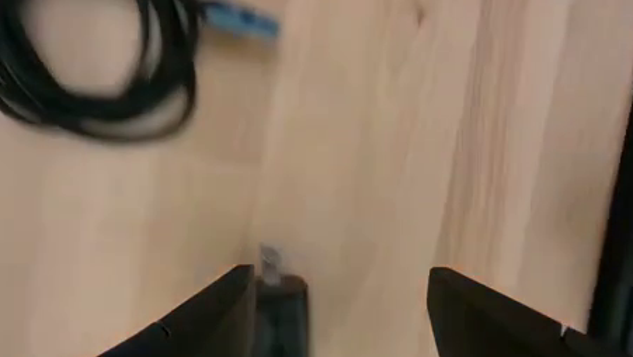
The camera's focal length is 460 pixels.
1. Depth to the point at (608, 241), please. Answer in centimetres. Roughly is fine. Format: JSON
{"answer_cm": 25}
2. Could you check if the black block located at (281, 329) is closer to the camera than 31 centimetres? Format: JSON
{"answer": true}
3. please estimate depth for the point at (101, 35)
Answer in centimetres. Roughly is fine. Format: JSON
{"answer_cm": 20}
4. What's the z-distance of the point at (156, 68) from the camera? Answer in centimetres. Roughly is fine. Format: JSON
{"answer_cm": 20}
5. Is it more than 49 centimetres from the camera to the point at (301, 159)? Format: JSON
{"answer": false}
